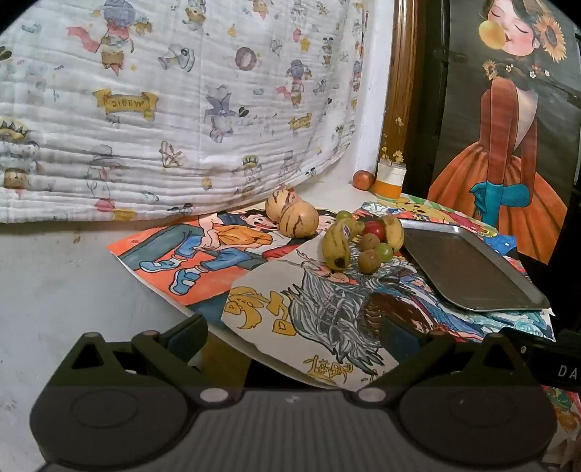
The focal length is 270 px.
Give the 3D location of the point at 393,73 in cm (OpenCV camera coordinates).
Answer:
(31.4, -55.7, 66.0)

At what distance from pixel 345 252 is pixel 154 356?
0.798ft

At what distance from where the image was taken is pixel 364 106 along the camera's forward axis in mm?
742

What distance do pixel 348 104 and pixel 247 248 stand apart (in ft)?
1.57

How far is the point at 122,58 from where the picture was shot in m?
0.17

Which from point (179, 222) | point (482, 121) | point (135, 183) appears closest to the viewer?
point (135, 183)

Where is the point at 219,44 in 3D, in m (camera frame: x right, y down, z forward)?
(-0.088, -0.252, 0.245)

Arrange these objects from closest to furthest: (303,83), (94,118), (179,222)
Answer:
(94,118)
(179,222)
(303,83)

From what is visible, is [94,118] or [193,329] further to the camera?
[94,118]

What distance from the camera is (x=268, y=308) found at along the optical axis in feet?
0.67

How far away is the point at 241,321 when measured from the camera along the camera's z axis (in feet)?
0.60

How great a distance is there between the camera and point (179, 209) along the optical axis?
1.012 feet

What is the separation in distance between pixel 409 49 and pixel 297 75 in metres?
0.54

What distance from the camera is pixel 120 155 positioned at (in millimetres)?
217

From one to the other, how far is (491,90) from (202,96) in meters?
1.00

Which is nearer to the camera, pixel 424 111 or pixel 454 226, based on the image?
pixel 454 226

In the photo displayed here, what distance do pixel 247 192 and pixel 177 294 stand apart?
225 millimetres

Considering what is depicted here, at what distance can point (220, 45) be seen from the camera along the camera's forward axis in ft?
0.81

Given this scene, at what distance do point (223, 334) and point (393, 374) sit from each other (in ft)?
0.45

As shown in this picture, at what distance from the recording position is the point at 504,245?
1.452 feet

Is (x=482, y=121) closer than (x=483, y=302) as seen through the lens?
No

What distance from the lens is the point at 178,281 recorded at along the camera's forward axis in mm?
226

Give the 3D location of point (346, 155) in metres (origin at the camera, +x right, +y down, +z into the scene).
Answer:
(0.159, -0.285, 0.745)
